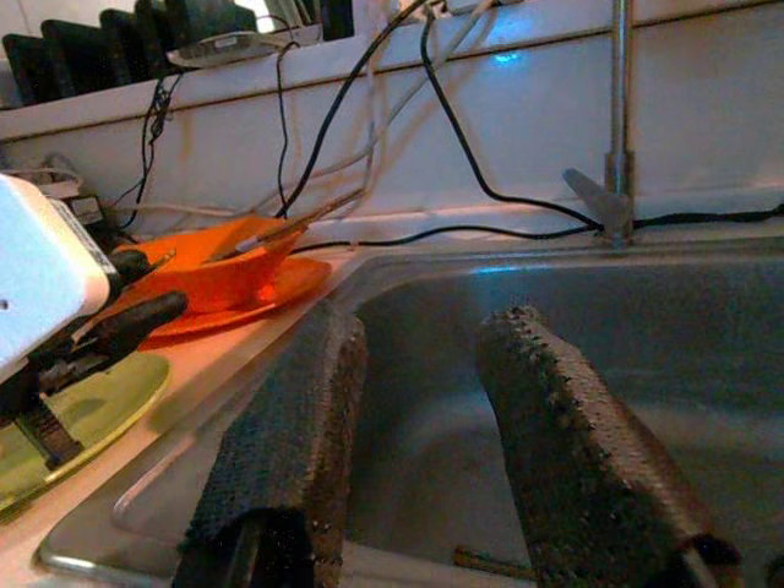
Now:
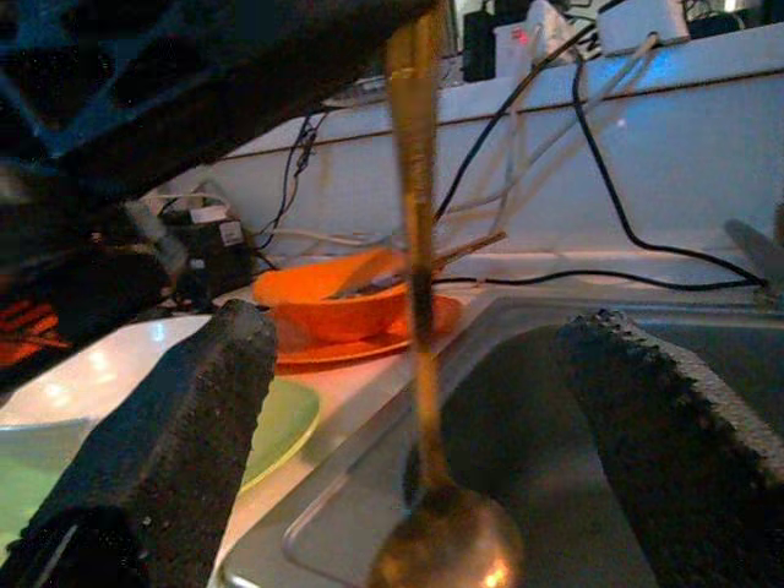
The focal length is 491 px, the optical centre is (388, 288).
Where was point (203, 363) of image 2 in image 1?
on the gripper
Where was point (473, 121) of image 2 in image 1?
[332, 82]
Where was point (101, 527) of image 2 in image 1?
on the gripper
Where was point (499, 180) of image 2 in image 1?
[362, 141]
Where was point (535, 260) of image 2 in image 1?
[406, 220]
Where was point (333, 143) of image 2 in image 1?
[192, 109]
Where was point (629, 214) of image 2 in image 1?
[485, 170]
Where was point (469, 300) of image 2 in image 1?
[342, 263]
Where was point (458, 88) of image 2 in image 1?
[316, 47]
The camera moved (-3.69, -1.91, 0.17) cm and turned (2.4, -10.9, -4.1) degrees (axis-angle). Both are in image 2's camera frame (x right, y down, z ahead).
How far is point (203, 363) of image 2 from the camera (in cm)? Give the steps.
In image 1: it moves with the camera, so can't triangulate
Estimated depth ≈ 7.5 cm
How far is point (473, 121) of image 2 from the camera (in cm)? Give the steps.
In image 1: (332, 82)
Lens distortion: small
Corrected for the turn = (332, 82) rotated by (-2.4, 10.9, 4.1) degrees = (440, 106)
Shift in x = 440 - 473 = -33 px
Pixels from centre = 440 - 388 = 52 px
Depth = (focal length * move right - pixels from centre * move ahead) / shift = (491 * (-3.69) - 52 * 0.17) / (-33) = (-1811.79 - 8.84) / (-33) = -1820.63 / (-33) = 55.2 cm
